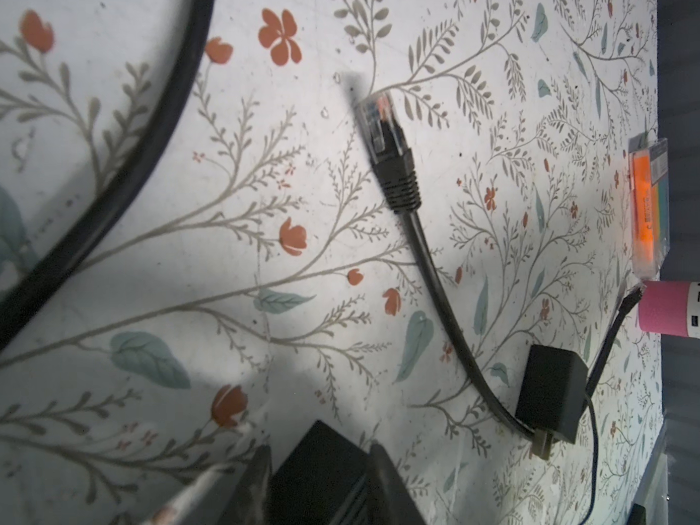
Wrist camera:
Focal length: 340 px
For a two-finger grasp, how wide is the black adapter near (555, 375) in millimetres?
39
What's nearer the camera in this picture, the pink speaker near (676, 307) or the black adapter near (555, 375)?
black adapter
